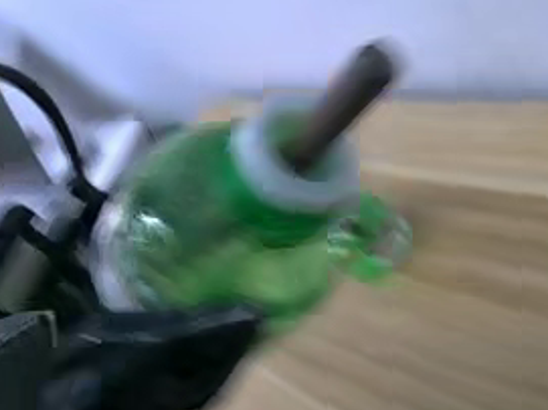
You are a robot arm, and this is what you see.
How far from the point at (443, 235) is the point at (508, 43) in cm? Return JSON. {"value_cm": 12.7}
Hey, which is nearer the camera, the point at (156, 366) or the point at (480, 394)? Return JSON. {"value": "point at (156, 366)"}
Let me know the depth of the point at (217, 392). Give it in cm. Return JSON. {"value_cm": 18.1}
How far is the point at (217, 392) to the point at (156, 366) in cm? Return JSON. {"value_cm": 1.7}
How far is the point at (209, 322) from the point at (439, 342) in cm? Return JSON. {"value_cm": 24.0}
